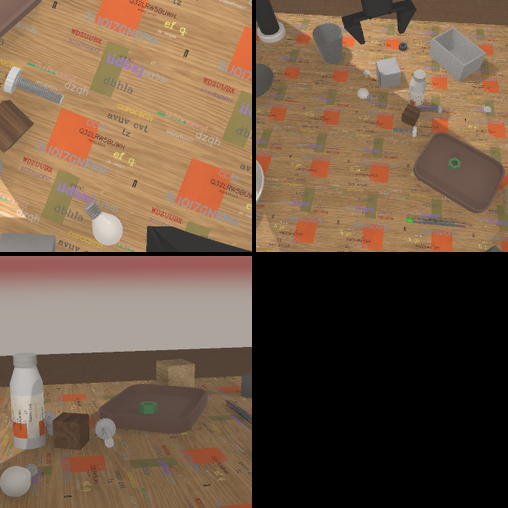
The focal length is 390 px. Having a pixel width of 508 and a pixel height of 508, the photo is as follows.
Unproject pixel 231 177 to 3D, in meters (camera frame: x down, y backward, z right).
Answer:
(0.054, -0.447, 0.110)

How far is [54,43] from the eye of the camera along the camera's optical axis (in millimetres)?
416

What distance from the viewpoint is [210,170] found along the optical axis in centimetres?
44.5

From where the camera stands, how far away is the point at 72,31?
0.417 metres

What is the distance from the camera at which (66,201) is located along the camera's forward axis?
0.433 meters

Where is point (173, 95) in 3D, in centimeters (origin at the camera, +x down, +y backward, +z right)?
(-3.3, -43.3, 5.0)

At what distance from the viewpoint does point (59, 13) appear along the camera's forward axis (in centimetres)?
41.4

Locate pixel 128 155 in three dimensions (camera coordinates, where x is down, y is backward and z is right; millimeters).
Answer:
(31, -435, 2)

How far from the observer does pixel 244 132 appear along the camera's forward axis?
444mm

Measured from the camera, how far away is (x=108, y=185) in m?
0.436

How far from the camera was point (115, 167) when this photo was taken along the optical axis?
0.435 metres

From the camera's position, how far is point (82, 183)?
1.420ft
